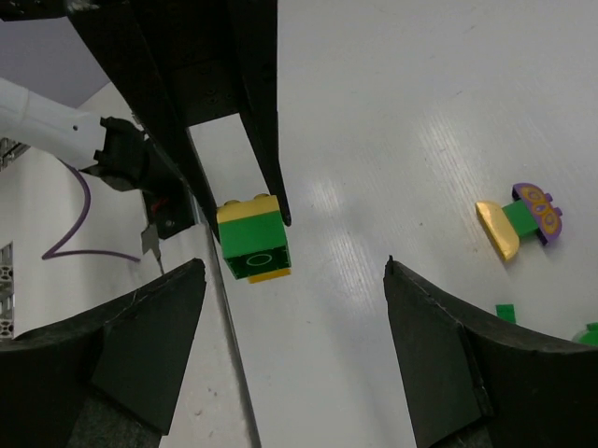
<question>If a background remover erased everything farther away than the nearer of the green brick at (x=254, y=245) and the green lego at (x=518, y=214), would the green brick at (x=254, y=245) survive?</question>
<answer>yes</answer>
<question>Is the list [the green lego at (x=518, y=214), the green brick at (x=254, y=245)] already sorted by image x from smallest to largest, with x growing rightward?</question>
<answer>no</answer>
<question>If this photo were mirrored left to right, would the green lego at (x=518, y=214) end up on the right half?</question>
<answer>no</answer>
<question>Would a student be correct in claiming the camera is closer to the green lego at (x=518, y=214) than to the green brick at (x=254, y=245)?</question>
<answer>no</answer>
